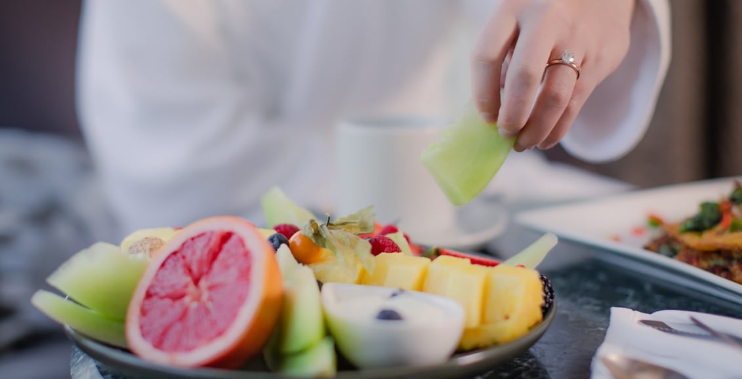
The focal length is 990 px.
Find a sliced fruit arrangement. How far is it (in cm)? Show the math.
Pixel: (287, 292)
Endpoints: (39, 292), (550, 292)
Size in the image = 550 - 39 = 511 px
Real size ~ 28.3 cm
Depth = focal length * real size / size in the image = 990 * 28.3 / 511 = 54.8 cm
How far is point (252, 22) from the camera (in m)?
1.201
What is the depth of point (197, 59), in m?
1.218
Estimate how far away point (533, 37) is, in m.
0.635
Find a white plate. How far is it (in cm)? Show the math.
Pixel: (470, 227)
Endpoints: (417, 242), (508, 214)
Size in the image = sqrt((508 - 417)**2 + (242 - 214)**2) = 95 px
Real size ~ 8.9 cm
Depth = focal length * real size / size in the image = 990 * 8.9 / 95 = 92.7 cm
